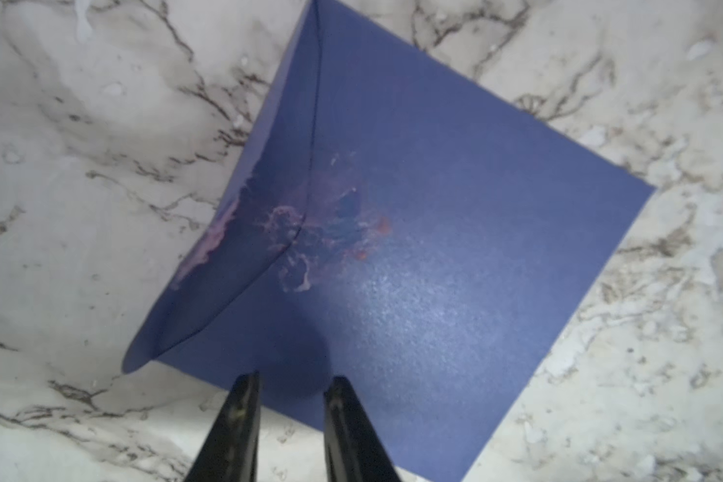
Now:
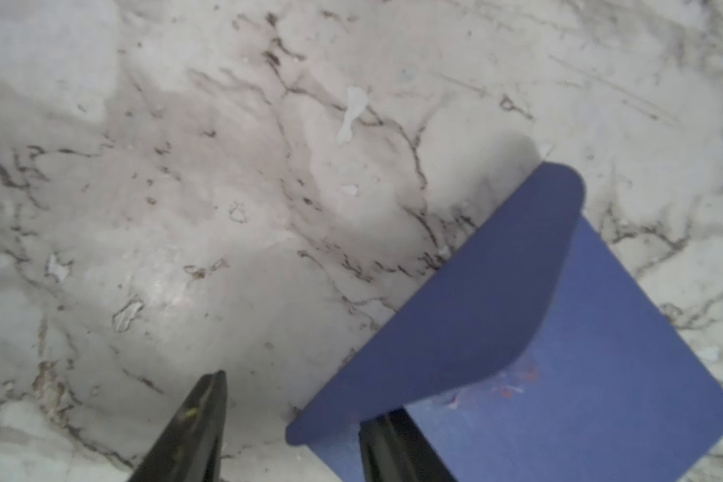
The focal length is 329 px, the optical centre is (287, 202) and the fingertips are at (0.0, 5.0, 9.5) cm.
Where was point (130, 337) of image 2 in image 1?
out of view
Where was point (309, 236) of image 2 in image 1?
[91, 154]
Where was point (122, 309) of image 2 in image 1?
out of view
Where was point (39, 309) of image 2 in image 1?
out of view
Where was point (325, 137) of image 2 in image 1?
[65, 41]
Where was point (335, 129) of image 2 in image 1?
[72, 27]
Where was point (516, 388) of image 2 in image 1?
[372, 247]
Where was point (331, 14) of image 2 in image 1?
out of view
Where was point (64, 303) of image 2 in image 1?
out of view
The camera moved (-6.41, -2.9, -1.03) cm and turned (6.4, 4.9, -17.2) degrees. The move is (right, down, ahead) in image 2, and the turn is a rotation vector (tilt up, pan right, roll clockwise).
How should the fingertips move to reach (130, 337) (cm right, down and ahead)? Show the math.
Match in image 1: out of view, so can't triangulate
Depth: about 9.8 cm
Right of the camera: about -4.7 cm
Down from the camera: about 3.8 cm
From the fingertips = (right, down, depth) - fingertips = (-4.7, 3.8, 9.8) - (0.0, 5.0, 9.5) = (-4.7, -1.2, 0.3) cm
Between the fingers? maybe
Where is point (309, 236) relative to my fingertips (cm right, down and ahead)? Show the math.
Match in image 1: (91, 154)
Lens distortion: small
Without the rotation = (91, 154) rotated by (-6.4, -4.9, 17.2) degrees = (74, 127)
Disparity in x = 74 - 309 = -235 px
Pixels from centre = 74 - 287 = -213 px
Depth = (focal length * move right - pixels from centre * move ahead) / disparity = (329 * (-6.41) - (-213) * (-1.03)) / (-235) = (-2108.89 - 219.39) / (-235) = -2328.28 / (-235) = 9.9 cm
Right of the camera = (x - centre x) * depth / focal length = (309 - 287) * 9.9 / 329 = 0.7 cm
Down from the camera = (y - centre y) * depth / focal length = (236 - 202) * 9.9 / 329 = 1.0 cm
From the fingertips = (right, down, depth) - fingertips = (0.7, 1.0, 9.9) - (0.0, 5.0, 9.5) = (0.7, -4.0, 0.4) cm
Between the fingers? no
